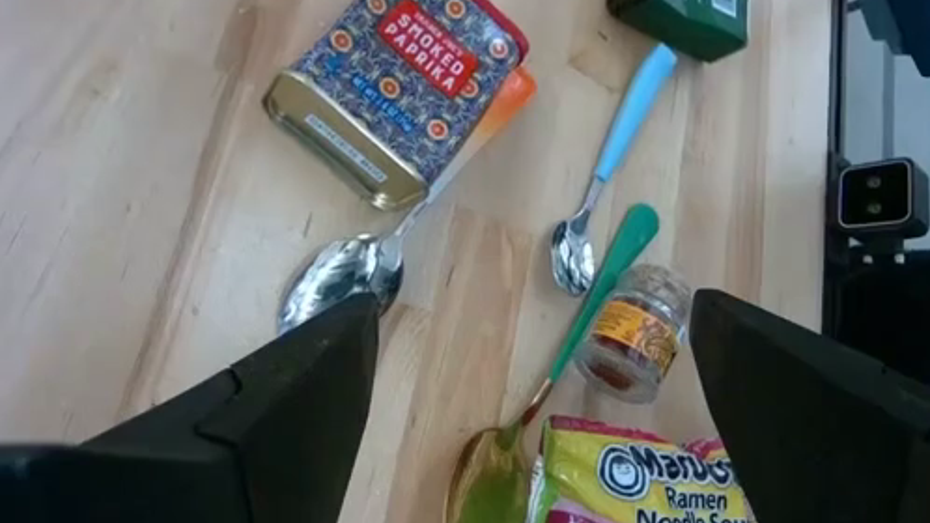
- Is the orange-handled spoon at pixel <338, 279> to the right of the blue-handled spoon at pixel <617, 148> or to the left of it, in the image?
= left
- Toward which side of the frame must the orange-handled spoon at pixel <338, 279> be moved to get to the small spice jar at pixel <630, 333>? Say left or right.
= right
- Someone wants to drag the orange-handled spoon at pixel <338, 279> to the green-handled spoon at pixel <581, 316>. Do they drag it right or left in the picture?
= right
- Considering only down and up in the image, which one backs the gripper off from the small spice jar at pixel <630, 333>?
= up
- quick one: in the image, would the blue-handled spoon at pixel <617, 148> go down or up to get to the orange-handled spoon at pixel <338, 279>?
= down
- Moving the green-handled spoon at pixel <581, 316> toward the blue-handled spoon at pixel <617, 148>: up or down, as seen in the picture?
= up
